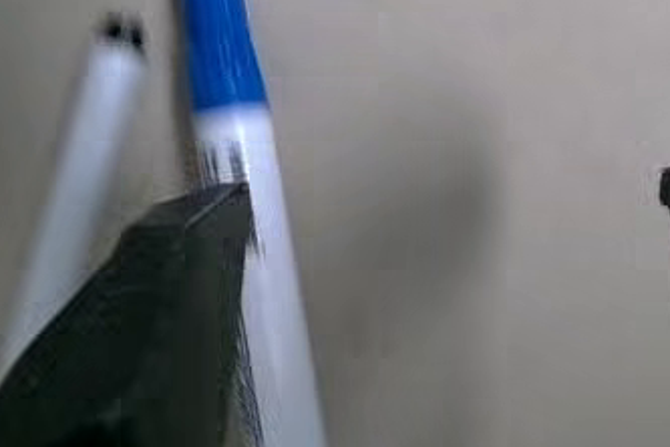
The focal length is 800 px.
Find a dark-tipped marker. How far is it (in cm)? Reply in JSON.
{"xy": [81, 188], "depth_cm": 13.8}
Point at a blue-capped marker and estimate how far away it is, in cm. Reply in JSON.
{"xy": [274, 266], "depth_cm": 13.2}
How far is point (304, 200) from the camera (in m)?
0.145
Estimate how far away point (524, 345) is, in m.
0.144
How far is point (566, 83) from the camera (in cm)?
14.8
